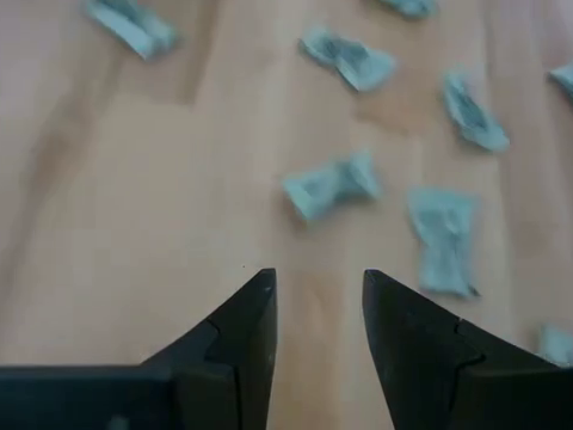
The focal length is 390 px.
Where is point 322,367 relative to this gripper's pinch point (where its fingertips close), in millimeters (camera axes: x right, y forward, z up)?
(6, 58, -46)

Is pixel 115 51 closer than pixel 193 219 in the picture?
No

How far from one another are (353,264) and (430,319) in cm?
11.4

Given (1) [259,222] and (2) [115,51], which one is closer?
(1) [259,222]

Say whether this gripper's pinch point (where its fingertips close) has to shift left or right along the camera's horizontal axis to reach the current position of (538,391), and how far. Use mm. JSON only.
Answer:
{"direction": "right", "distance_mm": 18}

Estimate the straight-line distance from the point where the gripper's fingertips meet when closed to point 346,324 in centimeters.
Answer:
7.6

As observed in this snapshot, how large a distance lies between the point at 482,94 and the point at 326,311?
0.175 m

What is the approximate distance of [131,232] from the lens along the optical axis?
17.6 cm

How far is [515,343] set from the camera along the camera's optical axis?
0.613ft

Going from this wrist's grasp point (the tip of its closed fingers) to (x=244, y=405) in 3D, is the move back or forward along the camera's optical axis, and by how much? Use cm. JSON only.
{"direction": "back", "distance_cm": 4.6}

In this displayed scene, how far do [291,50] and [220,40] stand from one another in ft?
0.140

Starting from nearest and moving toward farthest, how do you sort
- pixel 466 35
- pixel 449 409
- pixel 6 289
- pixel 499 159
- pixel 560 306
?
pixel 449 409 < pixel 6 289 < pixel 560 306 < pixel 499 159 < pixel 466 35

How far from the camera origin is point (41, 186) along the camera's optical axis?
0.578 ft

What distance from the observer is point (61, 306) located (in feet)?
0.522

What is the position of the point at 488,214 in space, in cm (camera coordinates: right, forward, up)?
(11.2, 21.3, 0.0)

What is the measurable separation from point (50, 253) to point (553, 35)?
0.351 metres

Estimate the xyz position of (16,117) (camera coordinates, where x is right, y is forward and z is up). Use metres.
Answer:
(-0.132, 0.187, 0.047)

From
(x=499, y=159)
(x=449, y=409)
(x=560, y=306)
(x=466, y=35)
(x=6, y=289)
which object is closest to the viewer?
(x=449, y=409)

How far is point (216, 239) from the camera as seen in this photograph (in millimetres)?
181

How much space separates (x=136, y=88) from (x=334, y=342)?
16.3 cm

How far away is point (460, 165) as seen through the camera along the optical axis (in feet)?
0.727

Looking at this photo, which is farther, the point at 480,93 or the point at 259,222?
the point at 480,93

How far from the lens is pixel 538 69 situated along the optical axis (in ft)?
0.866

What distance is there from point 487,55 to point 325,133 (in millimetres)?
139

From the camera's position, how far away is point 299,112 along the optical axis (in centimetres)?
21.6

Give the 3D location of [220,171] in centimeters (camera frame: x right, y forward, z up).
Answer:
(-3.3, 19.4, 2.2)

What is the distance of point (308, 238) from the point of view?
7.44 inches
